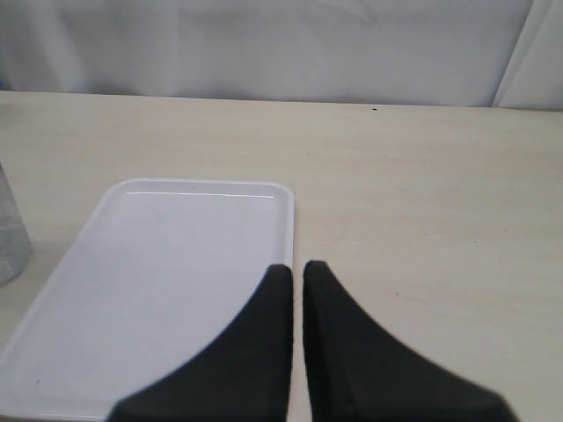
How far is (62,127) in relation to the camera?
59.1 centimetres

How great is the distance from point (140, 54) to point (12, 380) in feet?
1.71

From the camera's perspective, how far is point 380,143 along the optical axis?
22.36 inches

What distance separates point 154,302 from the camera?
0.35 metres

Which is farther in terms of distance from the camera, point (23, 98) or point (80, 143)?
point (23, 98)

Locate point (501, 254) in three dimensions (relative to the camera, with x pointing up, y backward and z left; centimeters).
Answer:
(-5.5, -39.7, -20.1)

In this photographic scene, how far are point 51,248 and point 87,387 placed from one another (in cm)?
15.5

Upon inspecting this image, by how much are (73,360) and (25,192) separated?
0.24 m

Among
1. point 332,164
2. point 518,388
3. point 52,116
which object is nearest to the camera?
point 518,388

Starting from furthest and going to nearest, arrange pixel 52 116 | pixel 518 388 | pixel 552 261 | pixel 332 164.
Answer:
pixel 52 116 → pixel 332 164 → pixel 552 261 → pixel 518 388

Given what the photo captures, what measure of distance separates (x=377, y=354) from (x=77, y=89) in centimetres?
78.3

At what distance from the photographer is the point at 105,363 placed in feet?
1.00

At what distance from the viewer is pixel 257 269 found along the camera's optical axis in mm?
378

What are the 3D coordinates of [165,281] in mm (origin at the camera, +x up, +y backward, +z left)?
(-74, -365, 97)

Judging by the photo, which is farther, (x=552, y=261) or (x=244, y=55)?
(x=244, y=55)

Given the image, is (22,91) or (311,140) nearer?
(311,140)

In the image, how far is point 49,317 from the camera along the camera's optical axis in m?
0.33

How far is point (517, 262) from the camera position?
389mm

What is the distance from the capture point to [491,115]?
2.105ft

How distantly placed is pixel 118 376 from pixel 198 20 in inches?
20.07

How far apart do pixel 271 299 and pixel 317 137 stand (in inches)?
19.82

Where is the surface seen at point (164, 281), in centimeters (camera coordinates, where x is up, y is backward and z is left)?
(-7.4, -36.5, 9.8)

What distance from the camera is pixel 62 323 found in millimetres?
330
